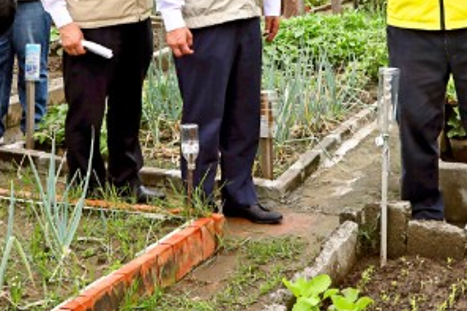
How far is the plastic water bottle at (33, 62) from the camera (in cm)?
468.4
